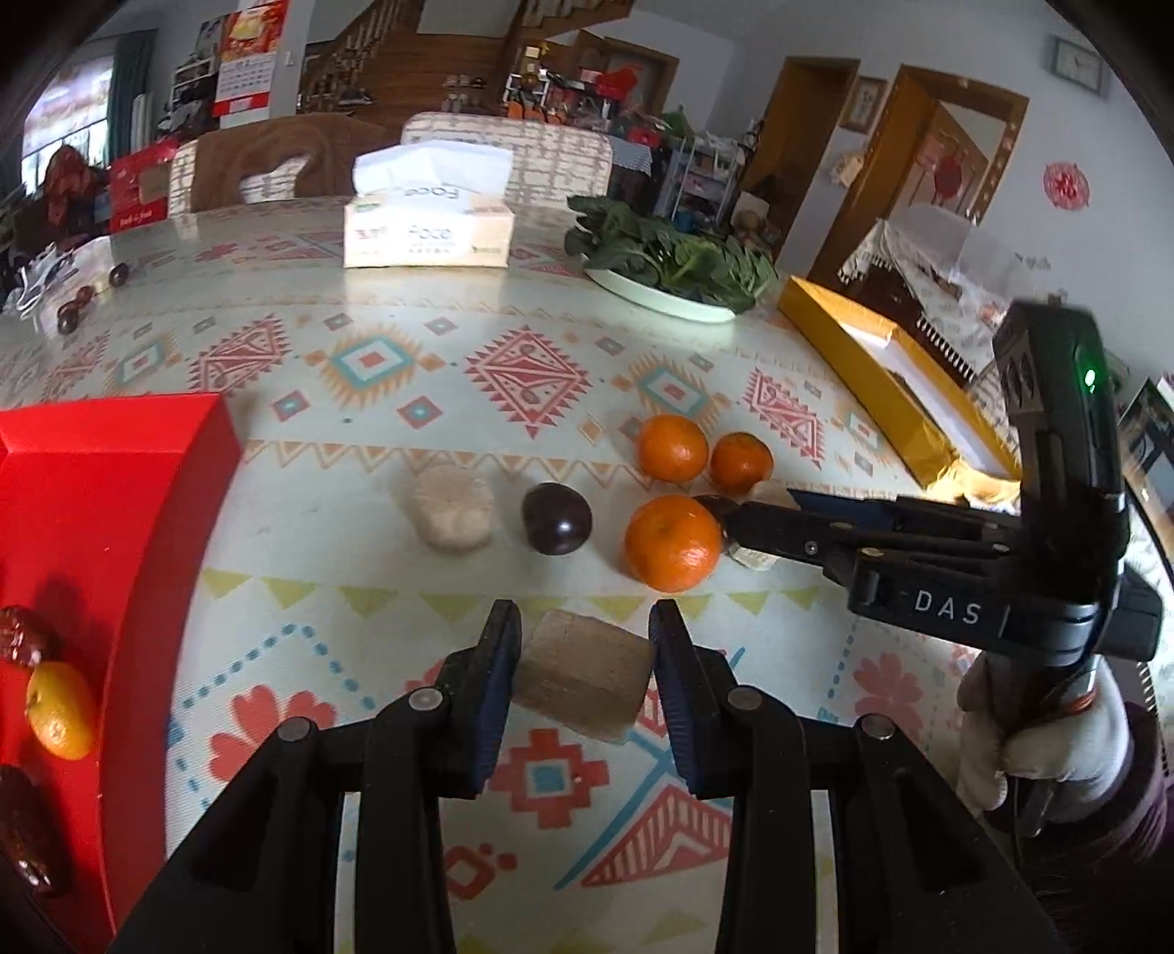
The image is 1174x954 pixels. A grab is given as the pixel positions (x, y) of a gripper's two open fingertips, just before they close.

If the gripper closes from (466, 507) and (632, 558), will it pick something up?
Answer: No

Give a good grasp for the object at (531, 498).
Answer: [[510, 584], [583, 490]]

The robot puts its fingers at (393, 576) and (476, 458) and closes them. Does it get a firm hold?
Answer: Yes

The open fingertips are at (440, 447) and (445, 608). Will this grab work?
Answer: Yes

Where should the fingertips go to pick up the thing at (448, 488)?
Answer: [[441, 451], [464, 602]]

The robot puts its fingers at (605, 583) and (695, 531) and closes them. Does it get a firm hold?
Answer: Yes

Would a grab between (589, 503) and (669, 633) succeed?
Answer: No

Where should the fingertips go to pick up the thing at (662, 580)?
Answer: [[602, 502], [720, 622]]

